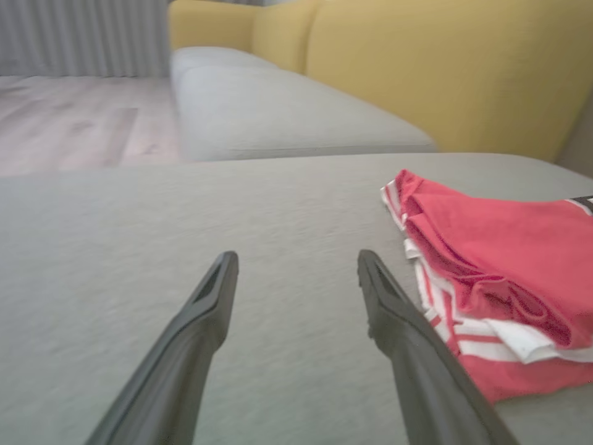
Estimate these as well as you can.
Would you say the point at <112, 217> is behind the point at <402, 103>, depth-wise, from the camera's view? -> no
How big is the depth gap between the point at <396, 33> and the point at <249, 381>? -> 75.4 cm
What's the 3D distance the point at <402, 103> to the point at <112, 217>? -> 85.8 cm
